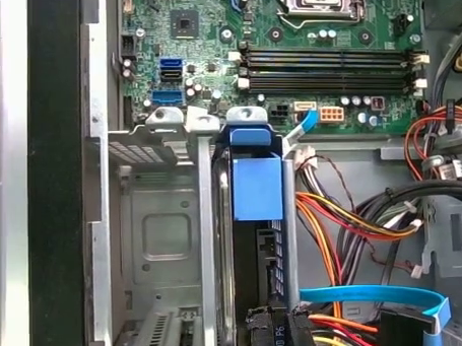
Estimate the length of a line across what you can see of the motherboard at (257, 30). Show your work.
Actual size ~ 24.9 cm
Opposite edges: (121, 30), (420, 30)
Size in pixels = 420 - 121 = 299 px
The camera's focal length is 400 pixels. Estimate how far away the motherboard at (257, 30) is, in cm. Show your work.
Depth = focal length * actual size / size in pixels = 400 * 24.9 / 299 = 33.3 cm
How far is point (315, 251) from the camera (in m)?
0.330
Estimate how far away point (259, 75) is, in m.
0.316
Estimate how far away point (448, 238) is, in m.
0.289
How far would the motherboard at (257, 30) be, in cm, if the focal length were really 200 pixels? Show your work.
Depth = focal length * actual size / size in pixels = 200 * 24.9 / 299 = 16.7 cm
